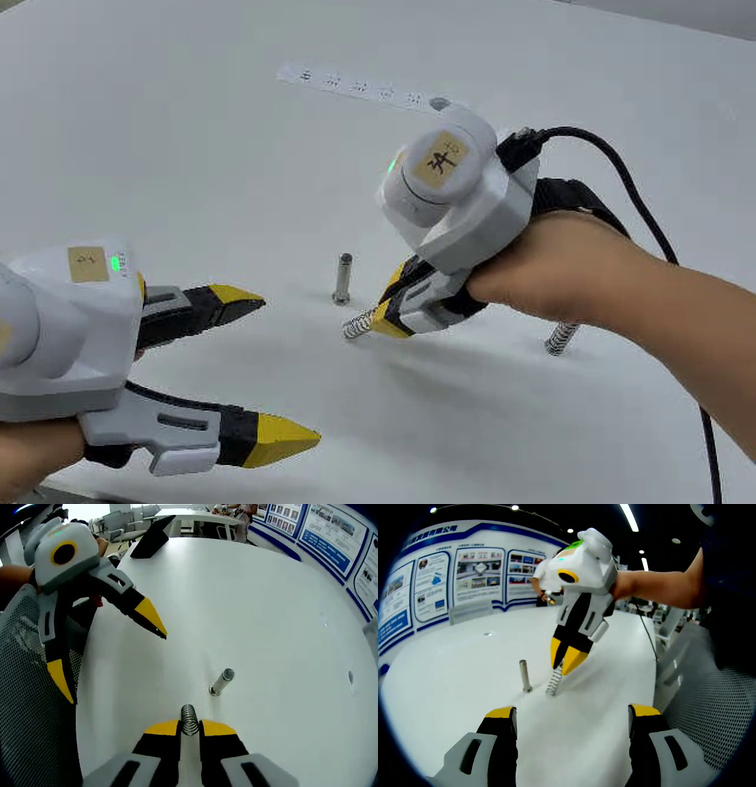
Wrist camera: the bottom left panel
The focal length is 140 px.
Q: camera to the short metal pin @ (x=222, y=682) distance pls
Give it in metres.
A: 0.133 metres
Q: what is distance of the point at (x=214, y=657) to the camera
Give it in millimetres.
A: 199 millimetres
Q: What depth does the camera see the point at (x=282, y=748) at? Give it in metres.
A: 0.129 metres
